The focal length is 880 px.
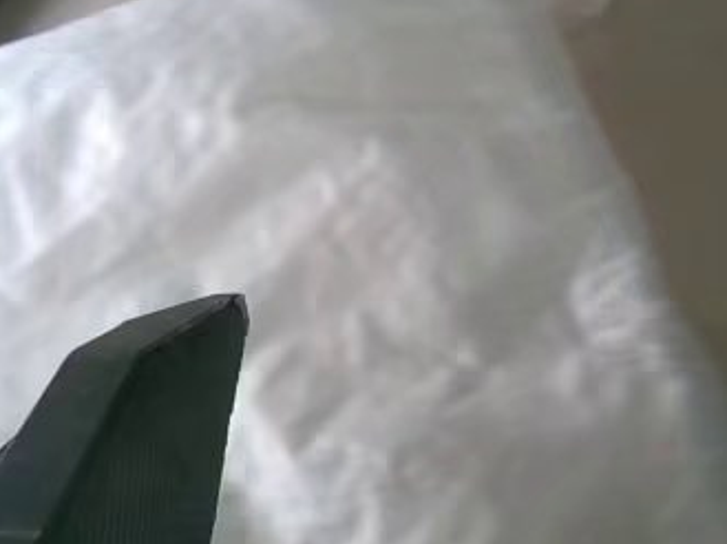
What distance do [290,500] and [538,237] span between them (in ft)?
0.152

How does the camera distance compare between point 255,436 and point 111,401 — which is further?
point 255,436

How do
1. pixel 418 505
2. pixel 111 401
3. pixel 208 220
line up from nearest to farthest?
pixel 111 401, pixel 418 505, pixel 208 220

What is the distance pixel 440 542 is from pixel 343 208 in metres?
0.057

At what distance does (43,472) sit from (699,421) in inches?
2.57

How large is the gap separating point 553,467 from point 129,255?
8.6 cm

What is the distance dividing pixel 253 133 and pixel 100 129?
3.4 centimetres

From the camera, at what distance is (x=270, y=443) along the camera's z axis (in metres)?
0.113

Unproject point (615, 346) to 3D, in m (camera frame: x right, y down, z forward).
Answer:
(0.030, 0.009, 0.101)

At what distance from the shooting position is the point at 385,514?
0.328 feet

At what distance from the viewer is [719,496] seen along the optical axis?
0.087 m

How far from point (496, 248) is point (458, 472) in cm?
3.2

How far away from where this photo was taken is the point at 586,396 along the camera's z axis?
0.321 ft

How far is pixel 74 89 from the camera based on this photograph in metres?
0.177

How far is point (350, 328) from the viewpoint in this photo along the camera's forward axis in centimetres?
11.9

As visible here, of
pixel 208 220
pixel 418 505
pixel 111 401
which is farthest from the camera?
pixel 208 220

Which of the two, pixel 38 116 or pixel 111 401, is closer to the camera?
pixel 111 401

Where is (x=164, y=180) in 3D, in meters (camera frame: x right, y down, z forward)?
(-0.034, -0.016, 0.156)

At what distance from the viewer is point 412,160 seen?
0.134 metres

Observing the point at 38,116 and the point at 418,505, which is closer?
the point at 418,505

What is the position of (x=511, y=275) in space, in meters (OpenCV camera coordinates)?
(0.020, 0.000, 0.114)

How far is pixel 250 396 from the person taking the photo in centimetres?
11.9

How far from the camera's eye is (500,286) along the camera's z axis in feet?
0.371
